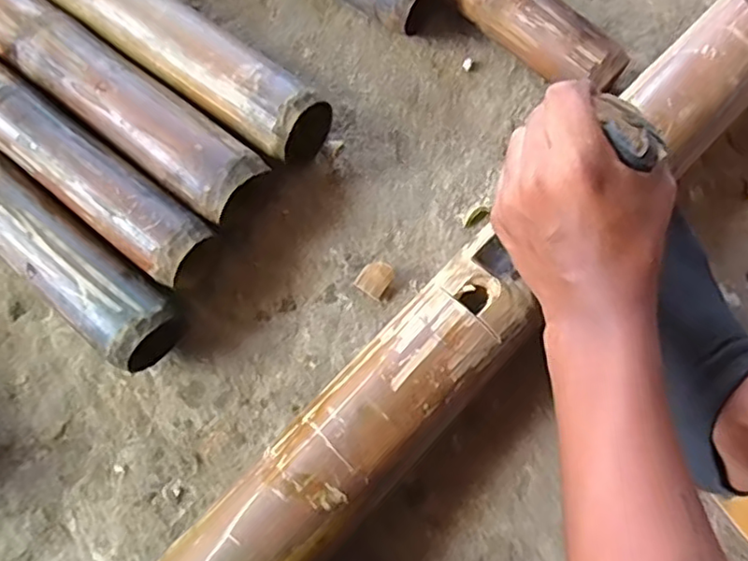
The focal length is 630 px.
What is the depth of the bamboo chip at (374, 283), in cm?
48.8
